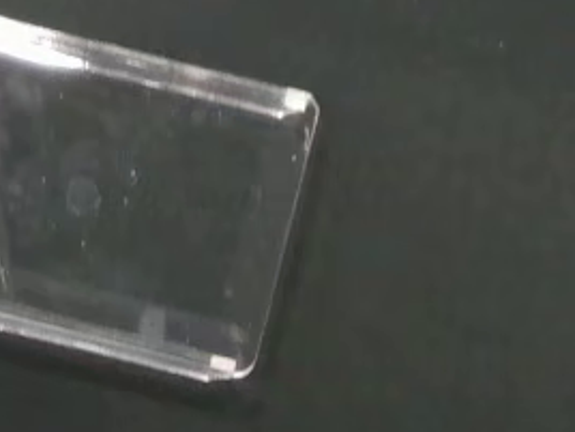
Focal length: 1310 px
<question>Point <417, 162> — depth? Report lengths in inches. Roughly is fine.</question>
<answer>About 16 in.</answer>
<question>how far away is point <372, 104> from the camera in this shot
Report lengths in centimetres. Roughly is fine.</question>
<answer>42 cm.</answer>
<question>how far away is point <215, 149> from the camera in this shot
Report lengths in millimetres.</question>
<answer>Roughly 400 mm.</answer>
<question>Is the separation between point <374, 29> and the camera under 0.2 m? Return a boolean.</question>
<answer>false</answer>
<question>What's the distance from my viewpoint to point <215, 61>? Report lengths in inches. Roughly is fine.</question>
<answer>It's about 16 in away.</answer>
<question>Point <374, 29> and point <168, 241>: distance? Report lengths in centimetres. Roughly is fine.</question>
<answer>I get 10 cm.</answer>
